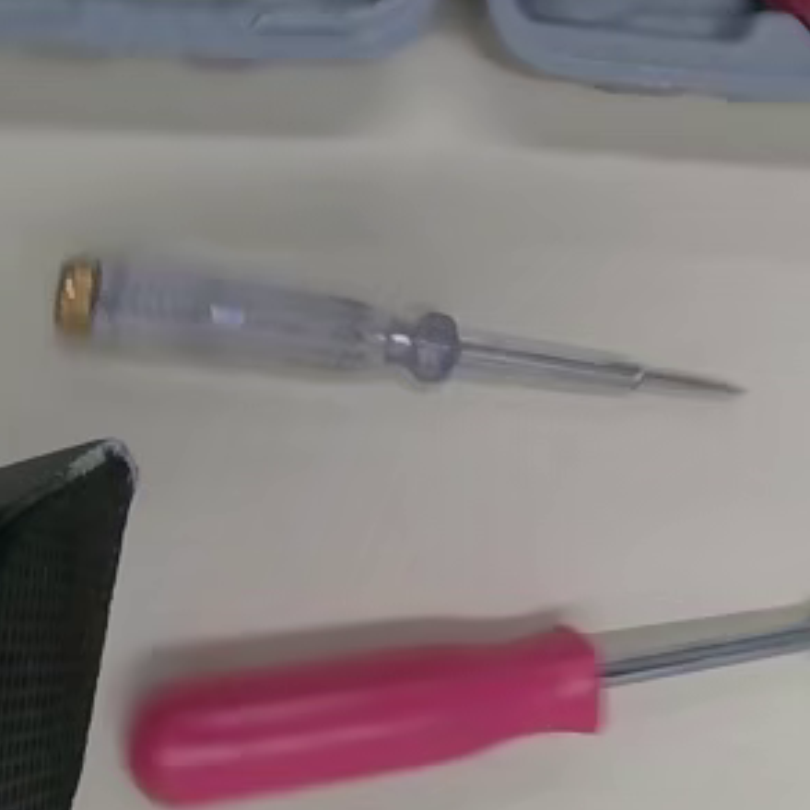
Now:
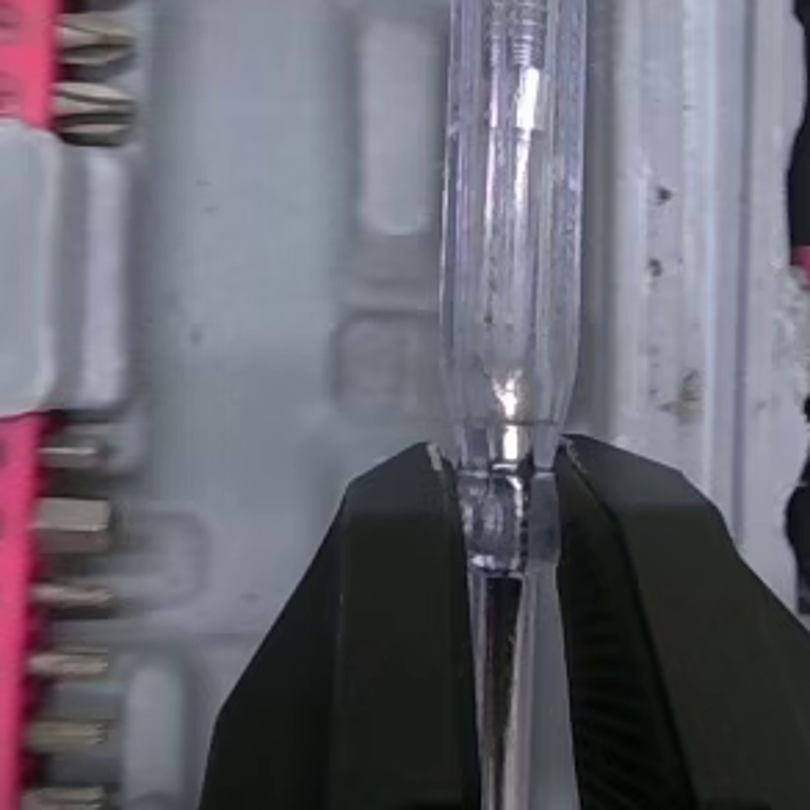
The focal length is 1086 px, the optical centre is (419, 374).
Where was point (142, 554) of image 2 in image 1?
out of view
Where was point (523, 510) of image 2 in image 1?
out of view
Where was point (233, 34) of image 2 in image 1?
out of view
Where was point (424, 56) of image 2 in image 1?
out of view
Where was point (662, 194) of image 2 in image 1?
out of view
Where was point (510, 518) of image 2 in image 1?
out of view
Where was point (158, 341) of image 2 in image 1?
out of view
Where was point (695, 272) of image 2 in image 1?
out of view
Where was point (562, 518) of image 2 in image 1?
out of view
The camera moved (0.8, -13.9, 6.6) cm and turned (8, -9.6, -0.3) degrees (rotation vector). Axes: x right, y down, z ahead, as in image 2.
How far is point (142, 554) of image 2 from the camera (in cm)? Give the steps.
Same point in image 1: out of view, so can't triangulate
Estimated depth ≈ 12.4 cm
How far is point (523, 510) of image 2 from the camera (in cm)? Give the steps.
Same point in image 1: out of view, so can't triangulate
Estimated depth ≈ 10.0 cm
